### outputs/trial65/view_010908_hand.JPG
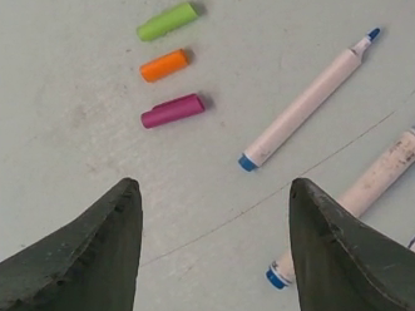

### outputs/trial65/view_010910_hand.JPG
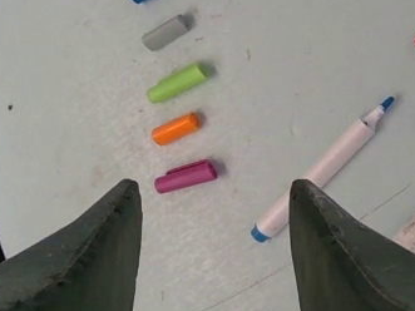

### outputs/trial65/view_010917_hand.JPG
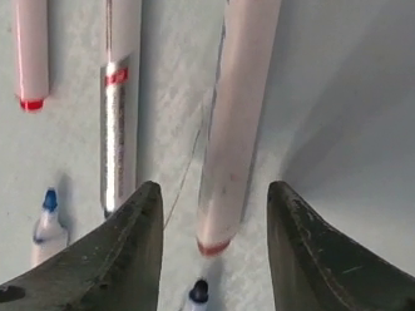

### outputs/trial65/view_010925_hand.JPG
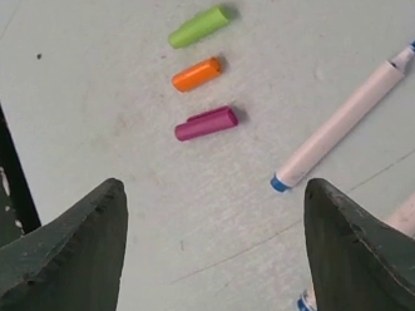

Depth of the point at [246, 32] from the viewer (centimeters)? About 32.3cm.
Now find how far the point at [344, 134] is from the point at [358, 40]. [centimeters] I get 5.1cm.
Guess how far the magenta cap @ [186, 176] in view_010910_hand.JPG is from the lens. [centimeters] It's about 34.0cm away.
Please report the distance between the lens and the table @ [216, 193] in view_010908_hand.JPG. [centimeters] 33.5cm.
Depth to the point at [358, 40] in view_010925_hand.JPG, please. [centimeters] Roughly 28.6cm.
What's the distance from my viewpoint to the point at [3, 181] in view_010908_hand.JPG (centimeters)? Its depth is about 39.5cm.
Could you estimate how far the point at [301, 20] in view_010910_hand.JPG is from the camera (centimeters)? The point at [301, 20] in view_010910_hand.JPG sits about 32.0cm away.
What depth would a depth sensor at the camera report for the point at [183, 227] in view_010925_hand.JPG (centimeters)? Roughly 34.8cm.
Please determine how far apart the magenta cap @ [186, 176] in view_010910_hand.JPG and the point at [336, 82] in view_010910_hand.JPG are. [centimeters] approx 10.8cm
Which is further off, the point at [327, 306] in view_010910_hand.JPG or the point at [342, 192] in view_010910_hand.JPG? The point at [342, 192] in view_010910_hand.JPG is further away.
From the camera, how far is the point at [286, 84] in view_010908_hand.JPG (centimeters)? I'd estimate 32.6cm.
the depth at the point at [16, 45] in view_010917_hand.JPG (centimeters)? Roughly 15.3cm from the viewpoint.
